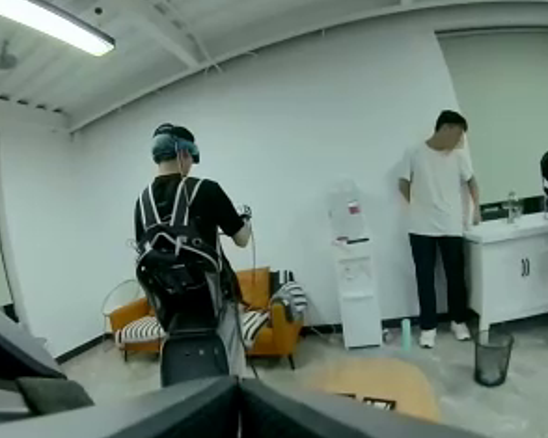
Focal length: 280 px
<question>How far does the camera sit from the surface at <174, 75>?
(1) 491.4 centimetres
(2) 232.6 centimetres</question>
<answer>2</answer>
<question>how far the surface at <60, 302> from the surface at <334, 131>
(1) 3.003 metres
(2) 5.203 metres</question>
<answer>1</answer>
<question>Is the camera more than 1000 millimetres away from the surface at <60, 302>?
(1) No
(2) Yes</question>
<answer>2</answer>
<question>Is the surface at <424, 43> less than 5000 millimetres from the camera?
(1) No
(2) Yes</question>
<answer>2</answer>
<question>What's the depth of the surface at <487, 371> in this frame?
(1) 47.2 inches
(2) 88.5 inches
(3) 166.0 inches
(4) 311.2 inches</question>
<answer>1</answer>
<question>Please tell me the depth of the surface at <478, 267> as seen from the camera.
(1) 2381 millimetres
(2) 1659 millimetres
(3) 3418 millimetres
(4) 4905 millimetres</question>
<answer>2</answer>
